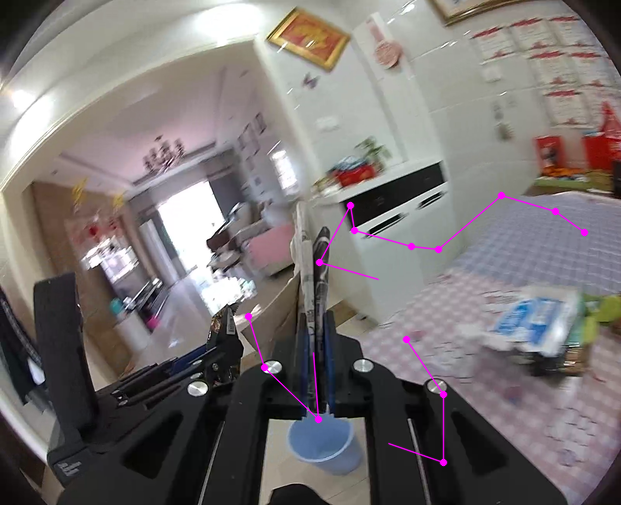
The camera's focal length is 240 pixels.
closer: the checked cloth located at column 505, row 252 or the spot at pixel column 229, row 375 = spot at pixel column 229, row 375
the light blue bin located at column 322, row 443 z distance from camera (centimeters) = 77.6
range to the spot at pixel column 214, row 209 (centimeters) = 498.9
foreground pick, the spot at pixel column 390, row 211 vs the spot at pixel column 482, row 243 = spot at pixel column 482, row 243
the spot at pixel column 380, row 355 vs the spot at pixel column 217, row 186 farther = spot at pixel column 217, row 186
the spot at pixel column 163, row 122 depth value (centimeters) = 254.0
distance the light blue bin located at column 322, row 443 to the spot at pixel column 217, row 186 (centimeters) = 526.6
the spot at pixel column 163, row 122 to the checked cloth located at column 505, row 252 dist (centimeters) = 389.1
